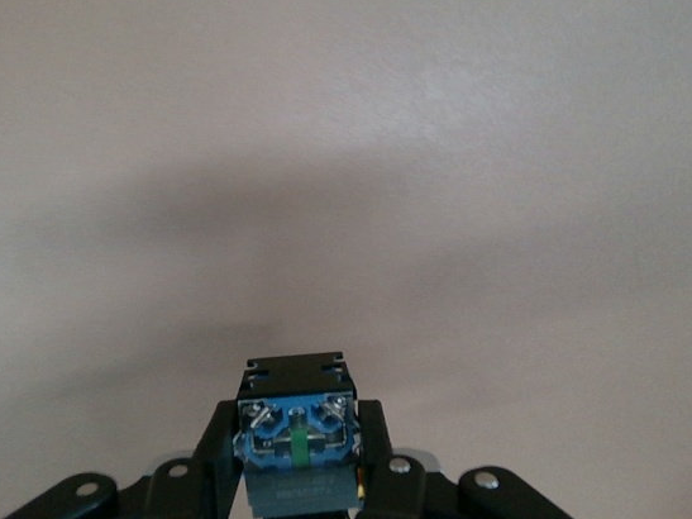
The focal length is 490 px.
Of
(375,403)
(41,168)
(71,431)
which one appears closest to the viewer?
(375,403)

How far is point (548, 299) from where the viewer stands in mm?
236

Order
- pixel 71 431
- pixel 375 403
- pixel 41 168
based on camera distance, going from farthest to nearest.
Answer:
pixel 71 431
pixel 41 168
pixel 375 403

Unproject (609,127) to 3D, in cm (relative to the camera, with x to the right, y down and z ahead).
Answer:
(11.8, -5.9, 22.0)

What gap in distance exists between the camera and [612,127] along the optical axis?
22.0 cm

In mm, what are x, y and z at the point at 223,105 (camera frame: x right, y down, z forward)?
(-54, -68, 212)

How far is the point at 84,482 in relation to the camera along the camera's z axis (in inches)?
4.25

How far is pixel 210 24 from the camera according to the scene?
0.673ft

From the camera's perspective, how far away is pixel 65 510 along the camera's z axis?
0.329 feet

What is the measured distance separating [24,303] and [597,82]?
0.927ft

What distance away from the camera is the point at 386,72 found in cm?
21.2

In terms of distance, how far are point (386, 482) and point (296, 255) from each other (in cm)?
13.1

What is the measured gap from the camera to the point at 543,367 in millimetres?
243

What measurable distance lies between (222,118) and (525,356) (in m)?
0.182

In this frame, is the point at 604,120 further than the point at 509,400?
No

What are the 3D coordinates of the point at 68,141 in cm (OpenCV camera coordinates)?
(-12.4, -5.3, 21.3)

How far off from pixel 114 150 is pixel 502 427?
0.750ft

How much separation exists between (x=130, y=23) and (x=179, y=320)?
0.441 ft

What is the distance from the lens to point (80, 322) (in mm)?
231

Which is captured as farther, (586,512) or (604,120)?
(586,512)

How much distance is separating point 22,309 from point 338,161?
16.6cm

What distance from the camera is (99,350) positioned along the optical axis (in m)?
0.234

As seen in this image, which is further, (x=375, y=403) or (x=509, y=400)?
(x=509, y=400)
